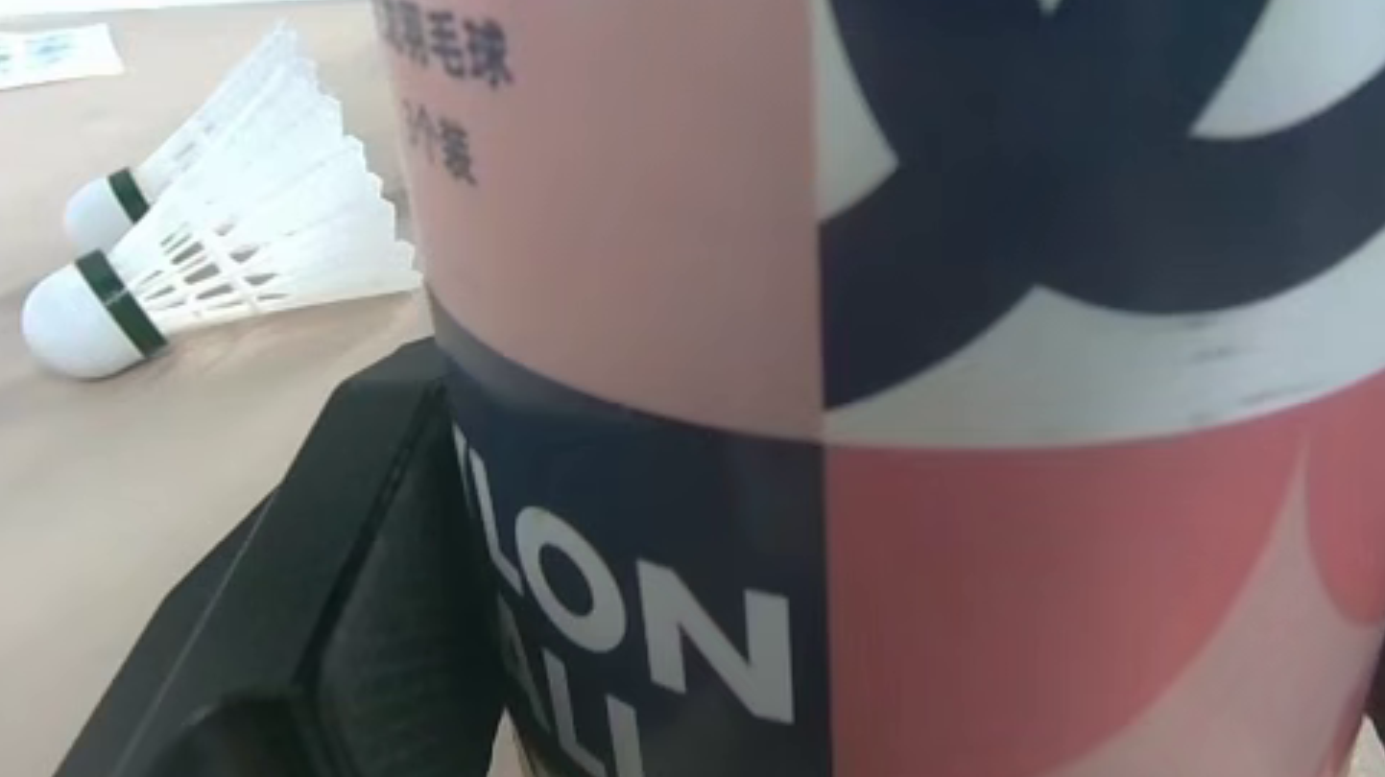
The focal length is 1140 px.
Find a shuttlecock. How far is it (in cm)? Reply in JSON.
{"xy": [263, 96], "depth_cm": 30.3}
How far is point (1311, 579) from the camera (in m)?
0.057
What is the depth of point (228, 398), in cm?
23.6
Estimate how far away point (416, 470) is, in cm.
6.6
